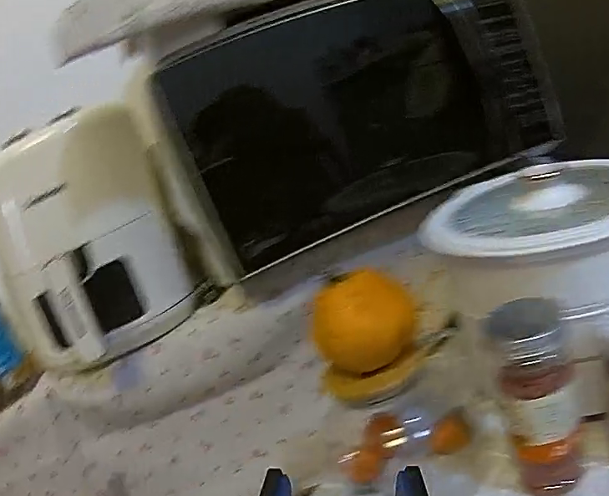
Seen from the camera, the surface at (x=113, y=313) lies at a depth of 22.3 inches.
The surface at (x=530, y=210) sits 16.2 inches from the camera.
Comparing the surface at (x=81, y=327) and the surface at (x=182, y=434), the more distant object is the surface at (x=182, y=434).
